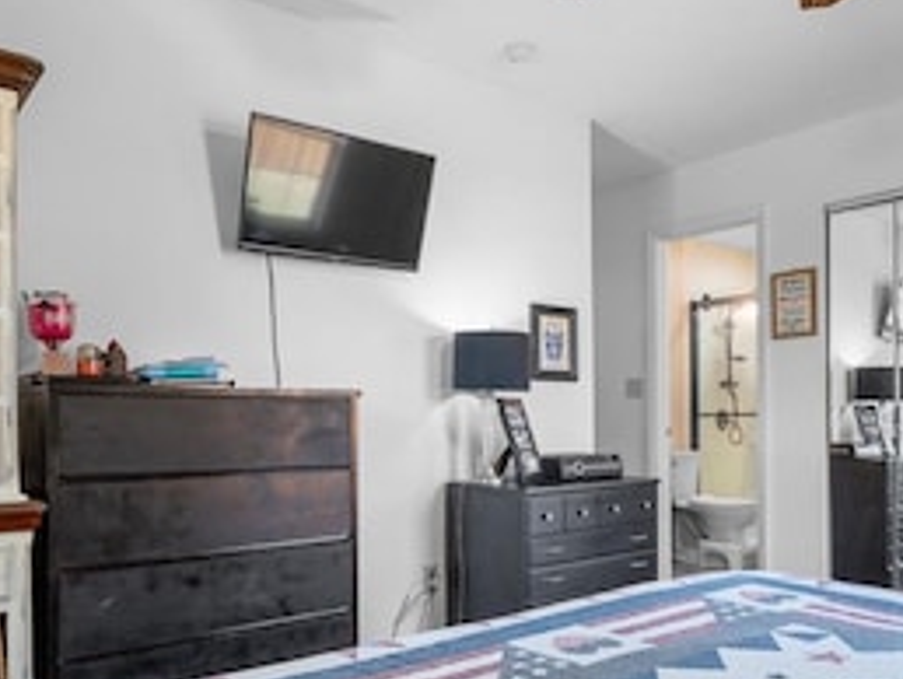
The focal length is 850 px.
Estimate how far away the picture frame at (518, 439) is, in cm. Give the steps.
Endpoints: (517, 396), (519, 483)
Real size ~ 36.5 cm
Apparent size = sqrt((519 - 517)**2 + (483 - 396)**2) = 87 px
Distance = focal length * real size / apparent size = 850 * 36.5 / 87 = 356.6 cm
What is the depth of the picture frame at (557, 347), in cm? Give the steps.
Endpoints: (554, 304), (554, 382)
Real size ~ 36.8 cm
Apparent size = 382 - 304 = 78 px
Distance = focal length * real size / apparent size = 850 * 36.8 / 78 = 401.0 cm
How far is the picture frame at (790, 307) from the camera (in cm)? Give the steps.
Endpoints: (793, 267), (793, 339)
Real size ~ 36.6 cm
Apparent size = 339 - 267 = 72 px
Distance = focal length * real size / apparent size = 850 * 36.6 / 72 = 432.1 cm
